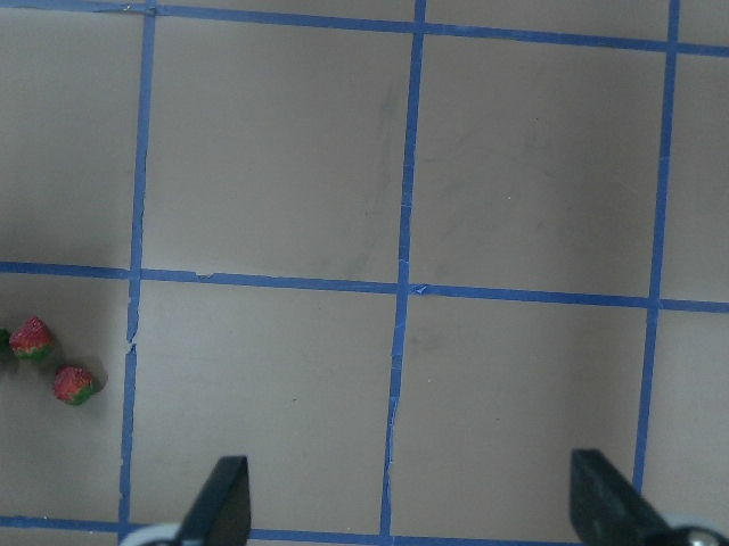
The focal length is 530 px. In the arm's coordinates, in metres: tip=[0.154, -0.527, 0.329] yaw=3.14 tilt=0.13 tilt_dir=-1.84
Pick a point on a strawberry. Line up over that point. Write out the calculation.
Strawberry: pixel (31, 338)
Going straight down, the gripper lands at: (371, 346)
Gap right in the picture ≈ -0.292 m
Gap up in the picture ≈ 0.017 m
Picture right, in the arm's axes = (cos(yaw), sin(yaw)) = (cos(3.14), sin(3.14)) = (-1.000, 0.002)
Picture up, in the arm's axes = (-sin(yaw), cos(yaw)) = (-0.002, -1.000)
Move = gap right · picture right + gap up · picture up = -0.292 · (-1.000, 0.002) + 0.017 · (-0.002, -1.000) = (0.292, -0.018) m
New position = tip + move = (0.154, -0.527) + (0.292, -0.018) = (0.446, -0.545) m
Length of the move = √(0.292² + (-0.018)²) = 0.293 m
Lined up already (within 0.02 m)? 0.293 ≥ 0.02, so no
